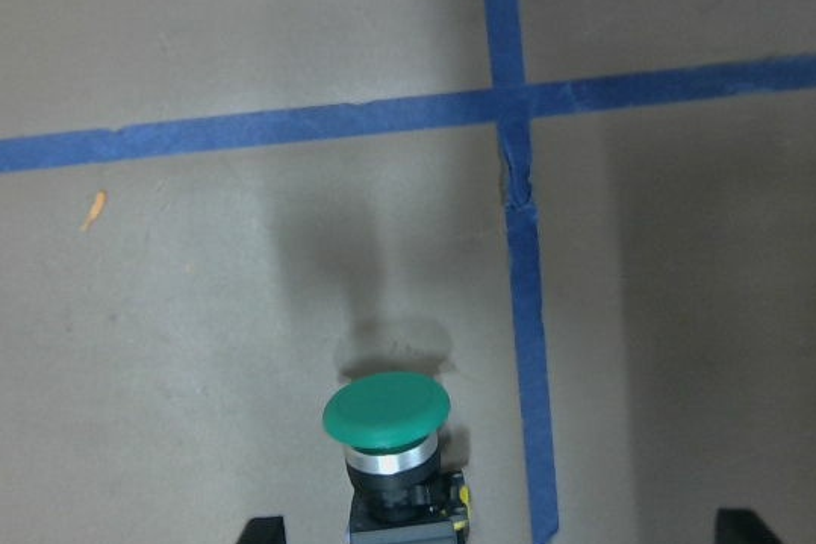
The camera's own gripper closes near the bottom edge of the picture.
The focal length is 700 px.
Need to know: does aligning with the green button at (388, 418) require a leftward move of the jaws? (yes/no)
Yes.
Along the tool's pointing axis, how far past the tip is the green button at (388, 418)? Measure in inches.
1.8 in.
